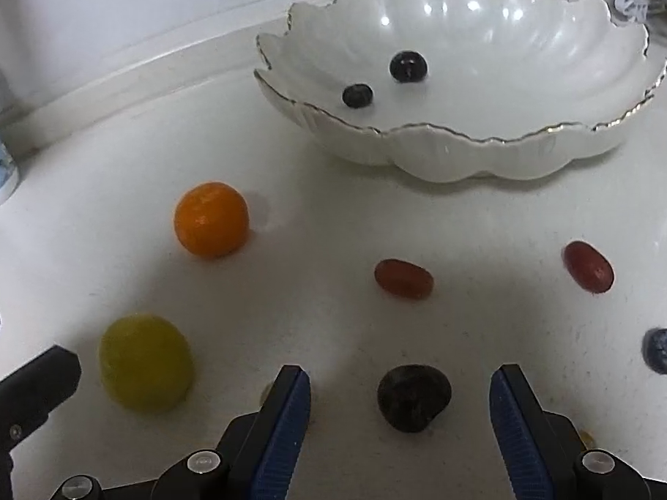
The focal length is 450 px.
Q1. To hide the part of the white bowl seen at (533, 82), which half of the photo should you cover, the right or left?
A1. right

Q2. Viewed from the camera, which direction does the yellow fruit seen at (146, 363) move if it trades places with the small dark round fruit seen at (411, 392): right or left?
A2. right

Q3. Suppose the small dark round fruit seen at (411, 392) leans over sideways onto the yellow fruit seen at (146, 363). Which side of the small dark round fruit seen at (411, 392) should be propped, right or left, camera's view?
A3. left

